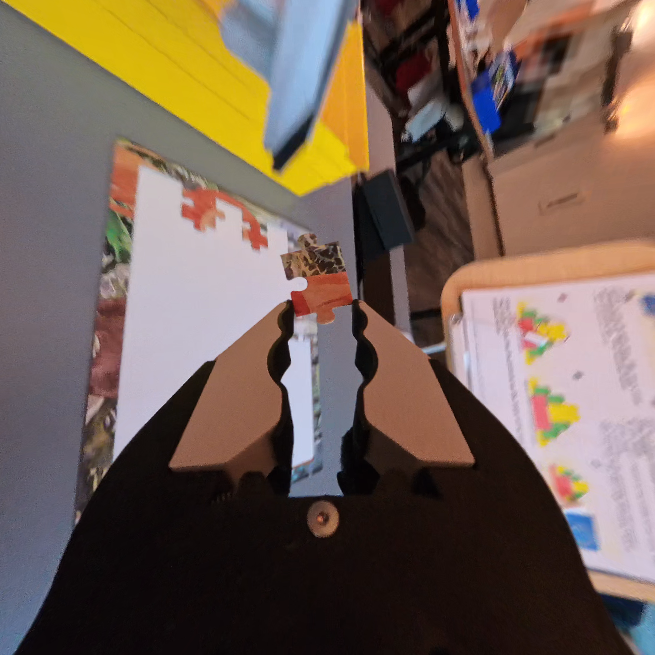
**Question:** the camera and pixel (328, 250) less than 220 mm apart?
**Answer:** Yes

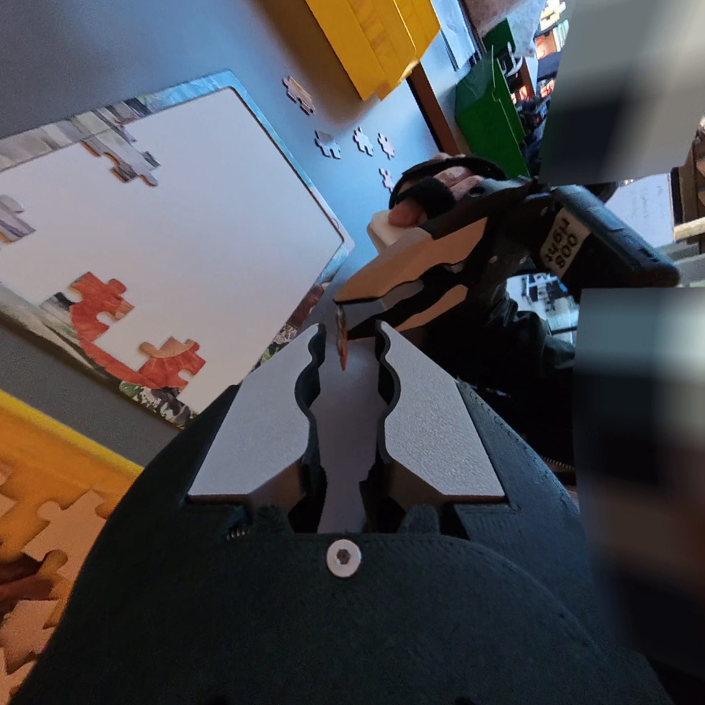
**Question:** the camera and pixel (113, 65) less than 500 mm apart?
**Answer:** Yes

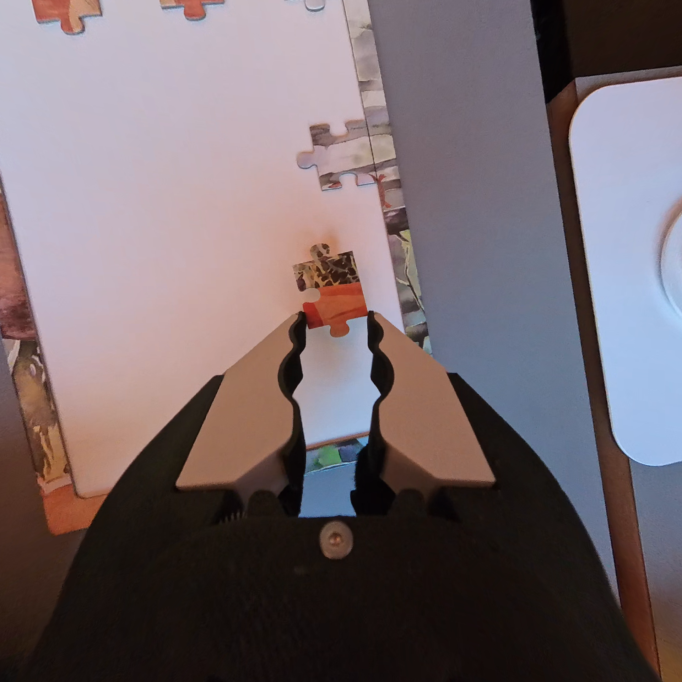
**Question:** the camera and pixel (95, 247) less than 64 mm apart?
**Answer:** No

